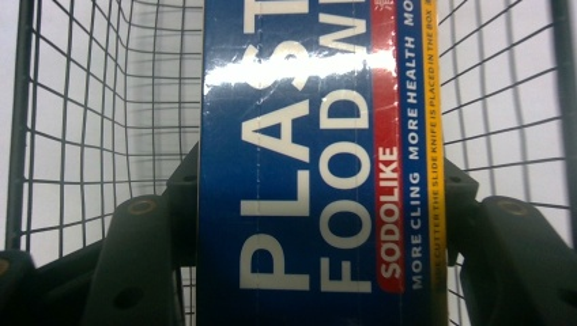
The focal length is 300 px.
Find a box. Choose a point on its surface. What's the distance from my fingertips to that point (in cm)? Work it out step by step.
Where the fingertips would meet: at (315, 168), depth ~ 11.2 cm
Box: at (320, 163), depth ~ 7.0 cm
Ahead = object depth - fingertip depth = 7.0 - 11.2 = -4.2 cm
Right of the fingertips ~ -0.2 cm
Down from the fingertips ~ -0.2 cm
Straight-line distance = sqrt(ahead**2 + right**2 + down**2) = sqrt((-4.2)**2 + (-0.2)**2 + (-0.2)**2) = 4.2 cm
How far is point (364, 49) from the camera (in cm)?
7.1
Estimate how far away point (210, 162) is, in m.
0.073
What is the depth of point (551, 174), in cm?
16.4
